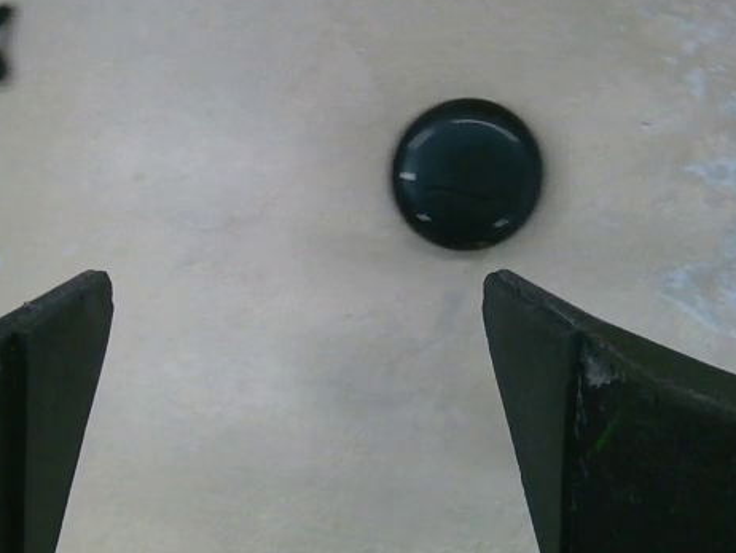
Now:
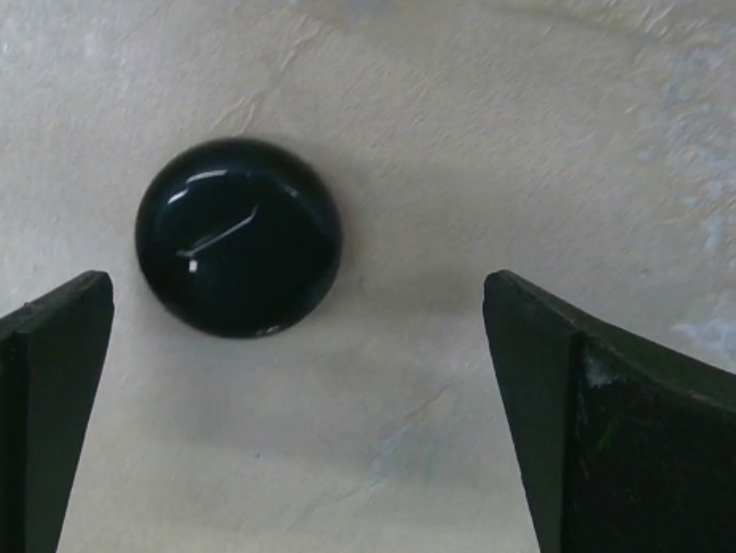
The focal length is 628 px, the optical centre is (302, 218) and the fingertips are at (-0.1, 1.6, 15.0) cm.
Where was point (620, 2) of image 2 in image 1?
out of view
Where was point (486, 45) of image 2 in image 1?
out of view
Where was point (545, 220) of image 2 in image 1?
[552, 91]
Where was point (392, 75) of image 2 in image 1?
[416, 1]
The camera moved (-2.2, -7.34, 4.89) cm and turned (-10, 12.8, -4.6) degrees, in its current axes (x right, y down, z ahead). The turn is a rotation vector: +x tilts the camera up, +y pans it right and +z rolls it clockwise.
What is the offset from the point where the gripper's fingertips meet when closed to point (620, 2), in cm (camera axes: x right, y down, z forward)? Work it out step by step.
In image 1: out of view, so can't triangulate
Depth: about 14.6 cm
Right of the camera = (x - centre x) * depth / focal length = (620 - 302) * 14.6 / 628 = 7.4 cm
Down from the camera = (y - centre y) * depth / focal length = (2 - 218) * 14.6 / 628 = -5.0 cm
From the fingertips = (right, down, depth) - fingertips = (7.4, -5.0, 14.6) - (-0.1, 1.6, 15.0) = (7.5, -6.6, -0.4) cm
Between the fingers? no
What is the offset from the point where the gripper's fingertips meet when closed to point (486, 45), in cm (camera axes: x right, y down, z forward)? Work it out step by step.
In image 1: out of view, so can't triangulate
Depth: about 14.9 cm
Right of the camera = (x - centre x) * depth / focal length = (486 - 302) * 14.9 / 628 = 4.4 cm
Down from the camera = (y - centre y) * depth / focal length = (45 - 218) * 14.9 / 628 = -4.1 cm
From the fingertips = (right, down, depth) - fingertips = (4.4, -4.1, 14.9) - (-0.1, 1.6, 15.0) = (4.5, -5.7, -0.1) cm
Between the fingers? no
